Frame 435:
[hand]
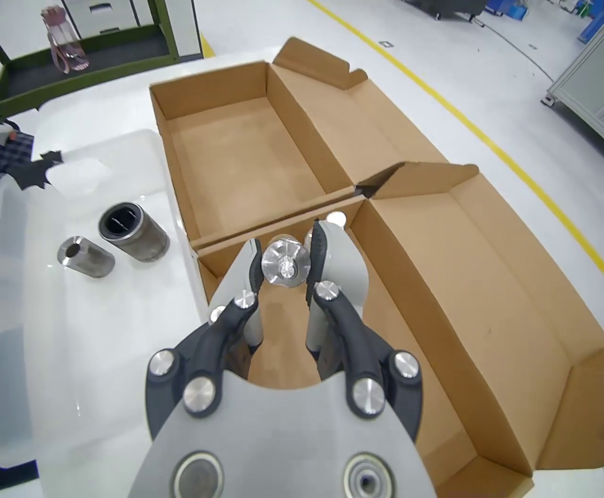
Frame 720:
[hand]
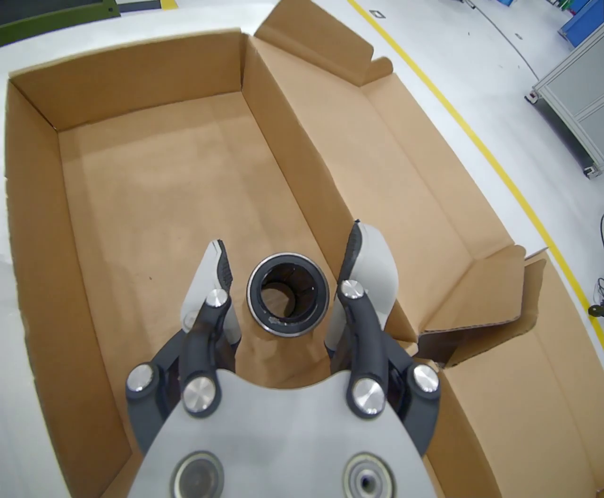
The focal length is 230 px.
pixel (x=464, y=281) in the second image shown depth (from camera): 8.6 inches
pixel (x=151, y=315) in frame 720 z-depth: 7.2 inches
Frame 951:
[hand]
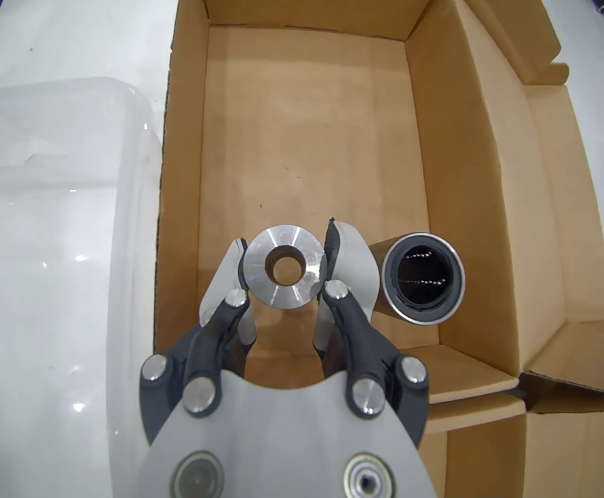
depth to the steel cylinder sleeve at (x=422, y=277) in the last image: 5.5 inches
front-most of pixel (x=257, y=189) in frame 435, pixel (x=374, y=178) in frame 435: Pixel (x=374, y=178) in frame 435
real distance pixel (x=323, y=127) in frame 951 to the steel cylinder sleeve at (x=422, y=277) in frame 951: 6.0 inches
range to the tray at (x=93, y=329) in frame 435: 10.4 inches
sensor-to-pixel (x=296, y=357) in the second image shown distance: 7.6 inches
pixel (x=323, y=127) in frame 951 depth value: 8.0 inches
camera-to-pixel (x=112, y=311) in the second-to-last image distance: 7.0 inches
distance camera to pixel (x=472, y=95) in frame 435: 66.7 inches
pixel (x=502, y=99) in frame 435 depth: 68.4 inches
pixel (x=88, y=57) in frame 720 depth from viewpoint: 6.9 inches
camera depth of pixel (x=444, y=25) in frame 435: 93.4 inches
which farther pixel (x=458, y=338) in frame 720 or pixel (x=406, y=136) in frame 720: Pixel (x=406, y=136) in frame 720
